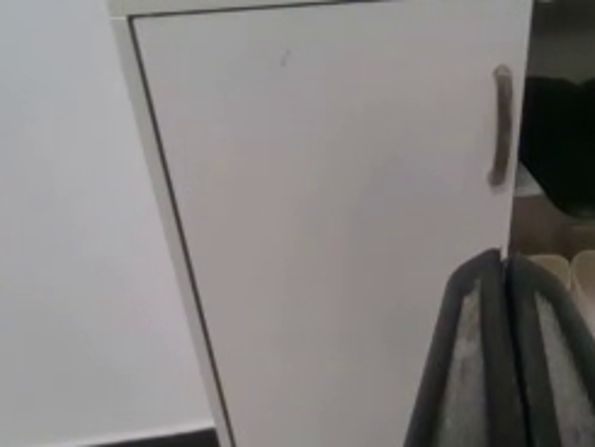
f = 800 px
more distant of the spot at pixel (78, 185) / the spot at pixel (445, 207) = The spot at pixel (78, 185)
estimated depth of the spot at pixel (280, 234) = 54.8cm
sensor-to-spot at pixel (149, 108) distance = 48.0cm
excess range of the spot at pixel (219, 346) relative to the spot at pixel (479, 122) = 8.4cm
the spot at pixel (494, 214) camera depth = 56.1cm
